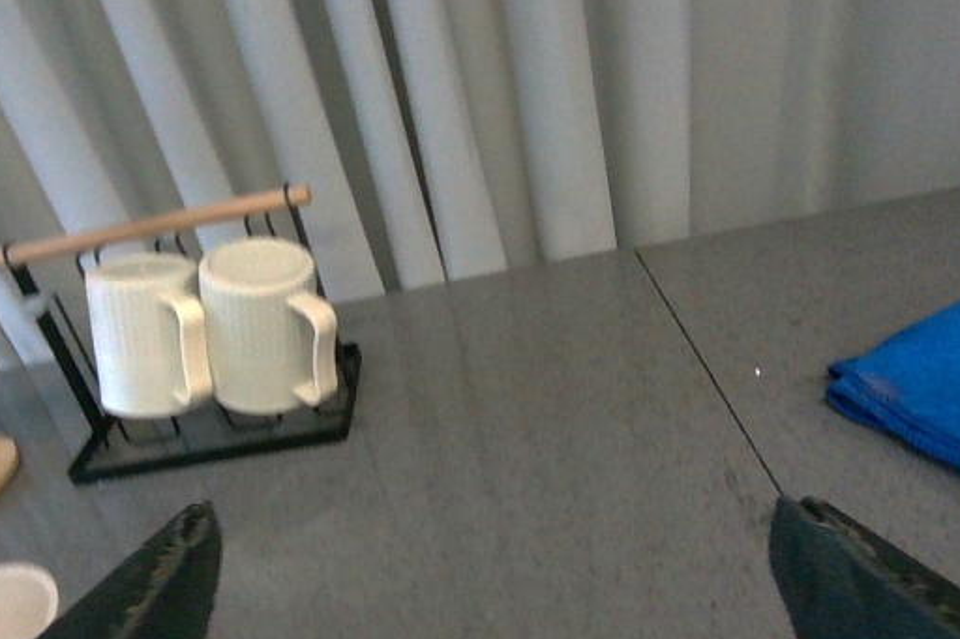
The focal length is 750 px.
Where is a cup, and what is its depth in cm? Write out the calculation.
Pixel: (272, 332)
Edges: (259, 239), (281, 412)
Size in the image = √((281 − 259)² + (412 − 239)²) = 174 px
Real size ≈ 11.6 cm
Distance = focal length × real size ÷ size in the image = 750 × 11.6 ÷ 174 = 50.0 cm
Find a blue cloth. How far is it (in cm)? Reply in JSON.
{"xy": [930, 386], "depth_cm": 42.3}
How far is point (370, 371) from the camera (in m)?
0.625
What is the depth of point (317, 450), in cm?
53.9
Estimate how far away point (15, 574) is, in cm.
35.7
